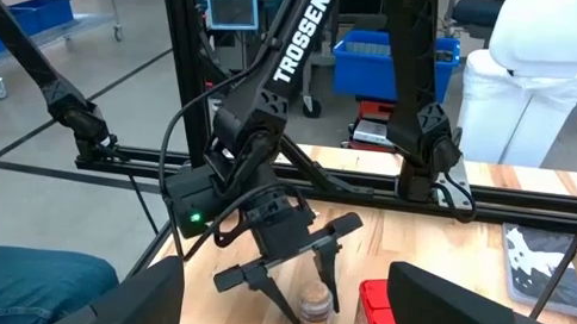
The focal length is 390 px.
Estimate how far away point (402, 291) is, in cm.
9.8
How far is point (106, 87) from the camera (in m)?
3.208
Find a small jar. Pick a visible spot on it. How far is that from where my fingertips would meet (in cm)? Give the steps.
Where the fingertips would meet: pixel (289, 276), depth: about 10.9 cm
Small jar: pixel (315, 300), depth: about 43.2 cm
Ahead = object depth - fingertip depth = 43.2 - 10.9 = 32.3 cm
Right of the fingertips: about 6.0 cm
Down from the fingertips: about 8.2 cm
Distance = sqrt(ahead^2 + right^2 + down^2) = sqrt(32.3^2 + 6.0^2 + 8.2^2) = 33.9 cm
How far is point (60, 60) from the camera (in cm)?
384.3
